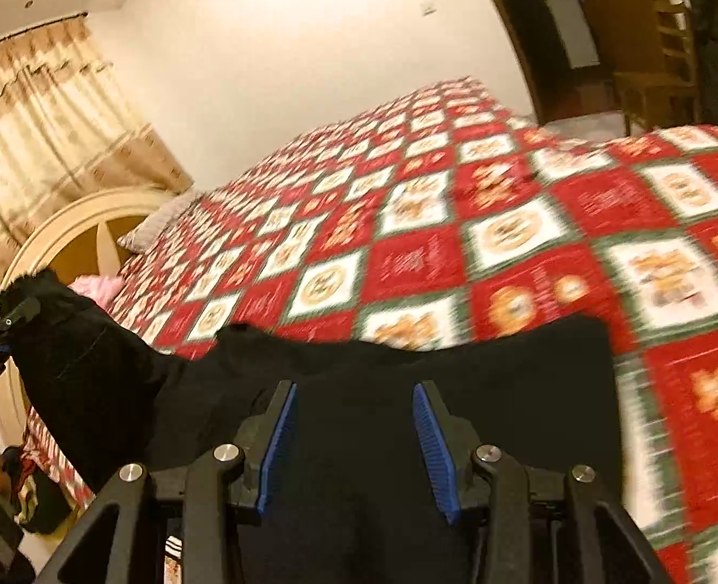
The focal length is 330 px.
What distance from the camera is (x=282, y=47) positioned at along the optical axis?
1.740 meters

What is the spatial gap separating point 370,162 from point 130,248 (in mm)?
1657

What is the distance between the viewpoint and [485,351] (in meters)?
0.165

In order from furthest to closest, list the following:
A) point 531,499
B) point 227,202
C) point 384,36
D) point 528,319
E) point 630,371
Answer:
point 384,36 > point 227,202 > point 528,319 > point 630,371 > point 531,499

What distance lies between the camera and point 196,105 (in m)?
1.947

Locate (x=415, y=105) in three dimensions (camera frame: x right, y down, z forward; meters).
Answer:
(0.159, -0.526, 0.818)

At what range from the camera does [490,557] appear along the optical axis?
0.043 meters

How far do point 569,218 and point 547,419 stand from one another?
0.170 meters

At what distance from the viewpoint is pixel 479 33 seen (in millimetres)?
1586

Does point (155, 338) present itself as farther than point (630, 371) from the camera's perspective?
Yes

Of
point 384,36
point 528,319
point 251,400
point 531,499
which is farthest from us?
point 384,36

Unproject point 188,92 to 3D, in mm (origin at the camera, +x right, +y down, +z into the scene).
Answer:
(-1250, -1489, 1880)

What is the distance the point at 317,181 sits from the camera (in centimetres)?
67.1

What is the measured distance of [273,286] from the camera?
1.347 feet

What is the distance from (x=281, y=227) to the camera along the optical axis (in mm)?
570

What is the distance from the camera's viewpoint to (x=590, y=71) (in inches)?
95.96

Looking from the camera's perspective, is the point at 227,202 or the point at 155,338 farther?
the point at 227,202

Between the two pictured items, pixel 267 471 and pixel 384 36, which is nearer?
pixel 267 471

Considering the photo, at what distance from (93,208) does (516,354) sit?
2143 millimetres

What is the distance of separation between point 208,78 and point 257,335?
2.423m

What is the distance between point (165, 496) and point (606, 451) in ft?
0.504

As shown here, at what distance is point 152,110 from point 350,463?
281.3 centimetres

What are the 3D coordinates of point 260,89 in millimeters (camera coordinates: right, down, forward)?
(-676, -1414, 1914)
